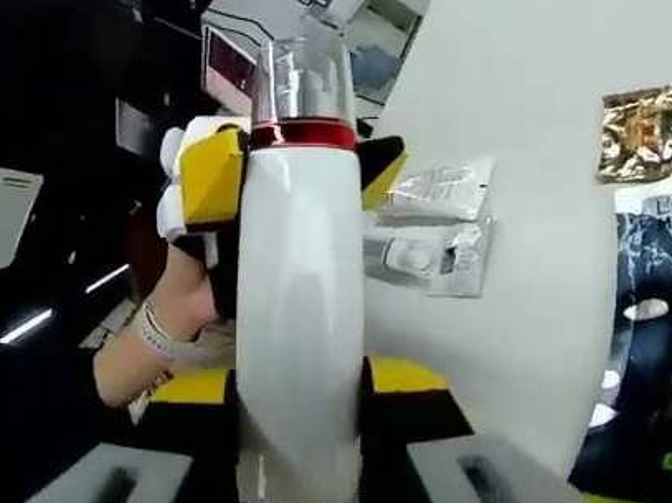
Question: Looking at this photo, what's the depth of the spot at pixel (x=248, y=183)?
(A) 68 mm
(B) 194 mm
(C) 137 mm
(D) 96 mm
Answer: (D) 96 mm

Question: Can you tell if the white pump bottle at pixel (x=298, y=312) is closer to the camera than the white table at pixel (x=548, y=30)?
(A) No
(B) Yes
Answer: (B) Yes

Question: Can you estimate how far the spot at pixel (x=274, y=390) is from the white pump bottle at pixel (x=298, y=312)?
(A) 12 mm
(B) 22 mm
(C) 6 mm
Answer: (B) 22 mm

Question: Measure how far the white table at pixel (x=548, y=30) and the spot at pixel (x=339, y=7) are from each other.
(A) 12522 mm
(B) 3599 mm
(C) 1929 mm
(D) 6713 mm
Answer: (B) 3599 mm

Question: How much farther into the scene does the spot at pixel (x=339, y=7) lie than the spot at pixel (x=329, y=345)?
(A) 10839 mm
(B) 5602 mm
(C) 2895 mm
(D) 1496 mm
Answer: (C) 2895 mm

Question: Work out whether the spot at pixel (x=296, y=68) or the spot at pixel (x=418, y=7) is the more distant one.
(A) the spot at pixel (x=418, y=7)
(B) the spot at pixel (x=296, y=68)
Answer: (A) the spot at pixel (x=418, y=7)

